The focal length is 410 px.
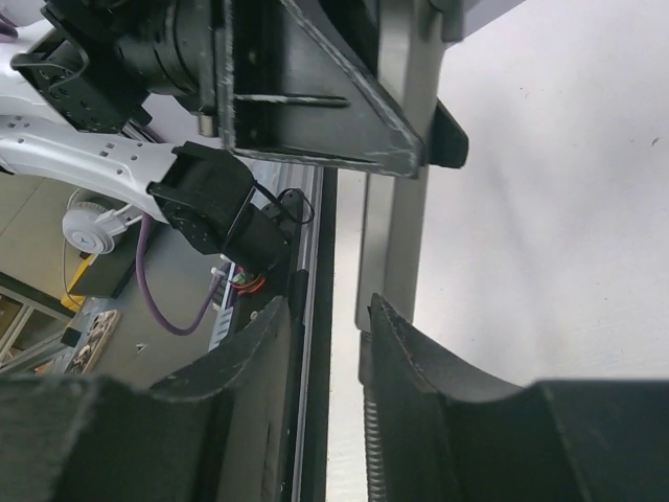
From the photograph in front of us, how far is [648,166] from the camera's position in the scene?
0.269 metres

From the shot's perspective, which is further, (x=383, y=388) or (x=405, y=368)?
(x=383, y=388)

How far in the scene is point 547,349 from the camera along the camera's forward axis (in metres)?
0.243

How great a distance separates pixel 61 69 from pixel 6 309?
8.911 ft

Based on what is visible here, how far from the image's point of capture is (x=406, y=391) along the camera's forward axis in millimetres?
75

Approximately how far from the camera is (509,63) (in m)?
0.424

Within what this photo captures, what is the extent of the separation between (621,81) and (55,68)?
1.315ft

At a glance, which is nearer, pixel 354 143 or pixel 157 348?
pixel 354 143

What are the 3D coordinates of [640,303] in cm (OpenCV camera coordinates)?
(17.2, 2.7, 22.8)

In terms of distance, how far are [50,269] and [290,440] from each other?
2711 millimetres

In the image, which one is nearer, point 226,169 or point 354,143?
point 354,143

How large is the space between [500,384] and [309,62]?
5.07 inches

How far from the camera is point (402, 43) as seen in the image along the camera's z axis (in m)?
0.137

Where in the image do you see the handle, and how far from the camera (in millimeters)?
(397,209), 161 millimeters

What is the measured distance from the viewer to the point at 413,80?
14.1 cm

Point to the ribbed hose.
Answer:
(369, 450)

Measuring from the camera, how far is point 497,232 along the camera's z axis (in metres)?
0.313

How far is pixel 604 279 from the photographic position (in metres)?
0.246

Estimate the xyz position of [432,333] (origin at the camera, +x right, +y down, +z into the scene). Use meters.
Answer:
(0.071, 0.056, 0.298)
